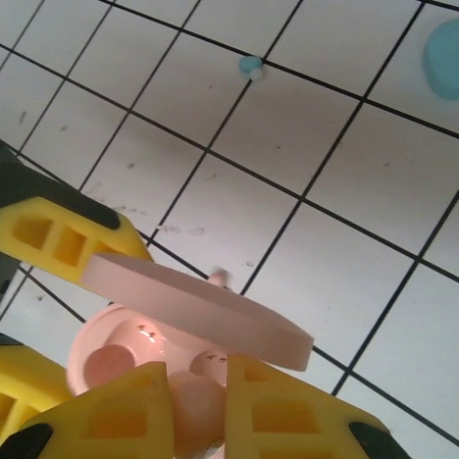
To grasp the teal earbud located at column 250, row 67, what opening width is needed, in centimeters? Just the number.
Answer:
2.3
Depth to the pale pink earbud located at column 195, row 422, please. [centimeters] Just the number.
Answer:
7.6
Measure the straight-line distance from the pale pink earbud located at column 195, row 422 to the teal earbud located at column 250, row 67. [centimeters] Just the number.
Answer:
34.5
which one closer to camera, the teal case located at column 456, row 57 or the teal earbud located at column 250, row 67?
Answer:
teal case
